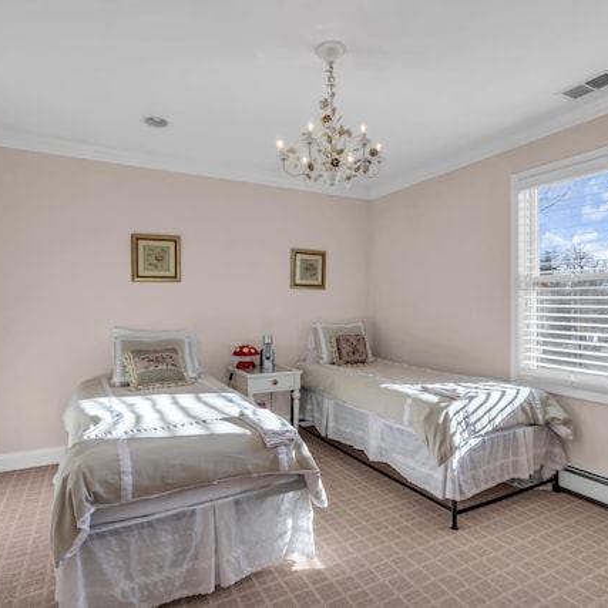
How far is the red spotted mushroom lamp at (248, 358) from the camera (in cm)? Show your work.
Endpoints: (232, 355), (260, 355)
Actual span ≈ 26.1 cm
Span in the image = 260 - 232 = 28 px
Focal length ≈ 430 px
Distance from the camera = focal length * actual span / span in the image = 430 * 26.1 / 28 = 400.8 cm
